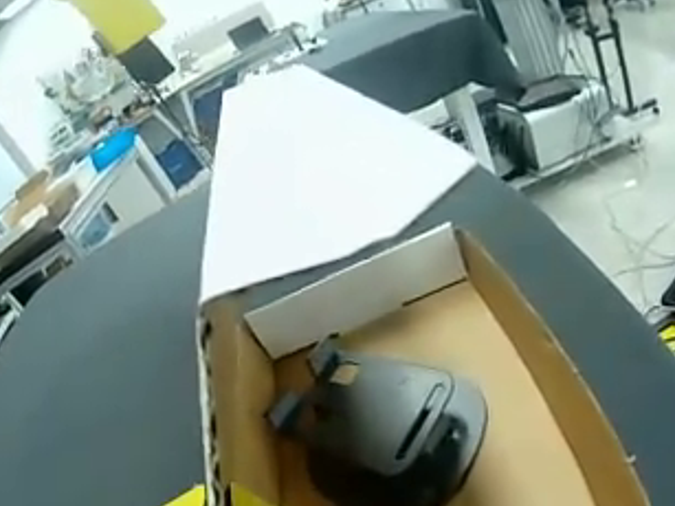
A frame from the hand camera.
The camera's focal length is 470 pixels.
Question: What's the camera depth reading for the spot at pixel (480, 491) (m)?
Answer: About 0.18 metres.

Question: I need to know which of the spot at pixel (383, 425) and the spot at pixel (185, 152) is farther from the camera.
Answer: Looks like the spot at pixel (185, 152).

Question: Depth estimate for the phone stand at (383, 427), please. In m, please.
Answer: I'd estimate 0.20 metres.

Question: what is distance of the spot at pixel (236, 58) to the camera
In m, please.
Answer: It's about 3.93 metres away.

